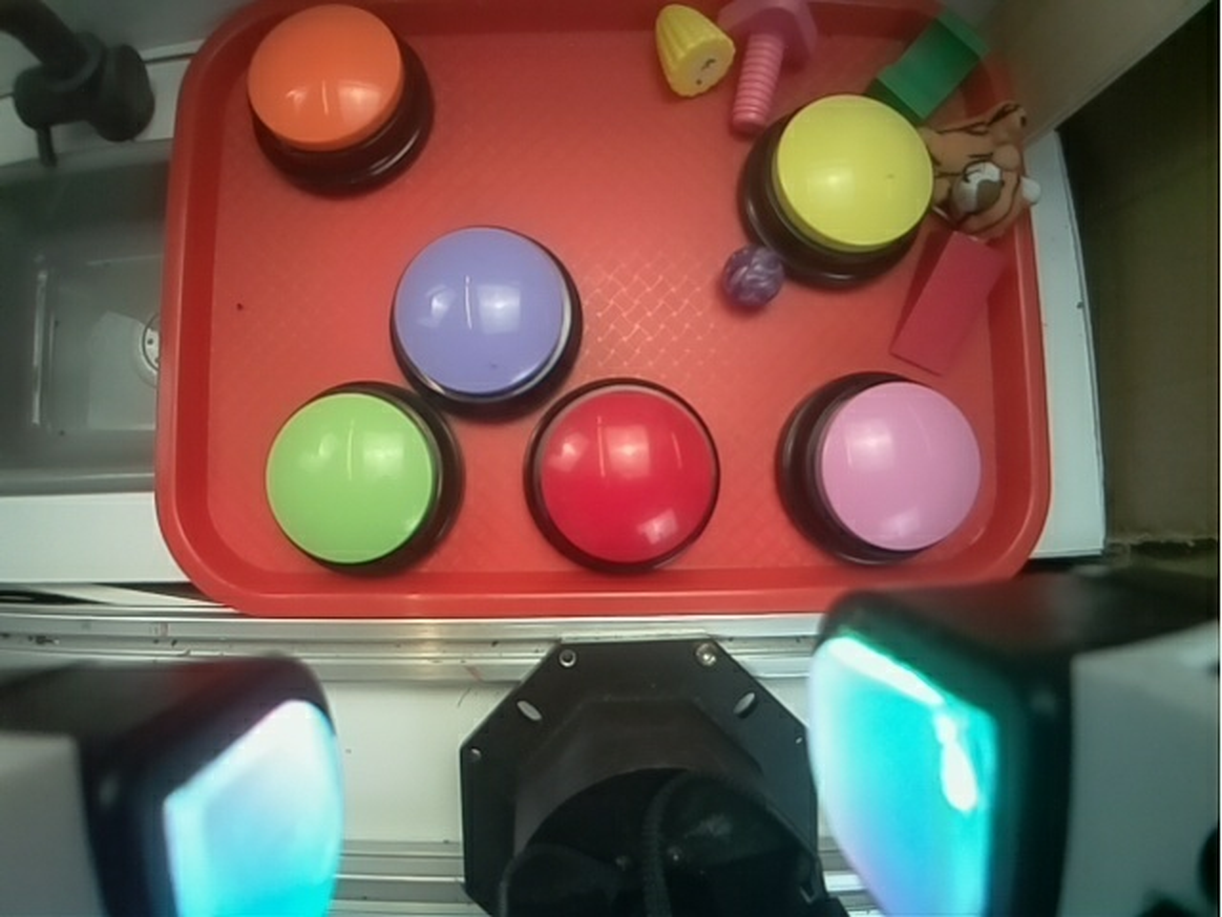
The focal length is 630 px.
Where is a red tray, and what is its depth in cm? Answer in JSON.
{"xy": [210, 251], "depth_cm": 29.3}
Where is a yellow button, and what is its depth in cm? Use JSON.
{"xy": [852, 174], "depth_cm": 26.0}
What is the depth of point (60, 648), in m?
0.287
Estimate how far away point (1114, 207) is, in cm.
29.3
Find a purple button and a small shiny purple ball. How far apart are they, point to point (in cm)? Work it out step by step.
Purple button: at (487, 314), depth ~ 26.0 cm
Small shiny purple ball: at (751, 277), depth ~ 27.0 cm
Gap across the image ~ 11.4 cm
Depth gap = 27.0 - 26.0 = 1.0 cm
Straight-line distance = sqrt(gap across the image**2 + depth gap**2) = sqrt(11.4**2 + 1.0**2) = 11.4 cm
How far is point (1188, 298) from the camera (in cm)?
25.8
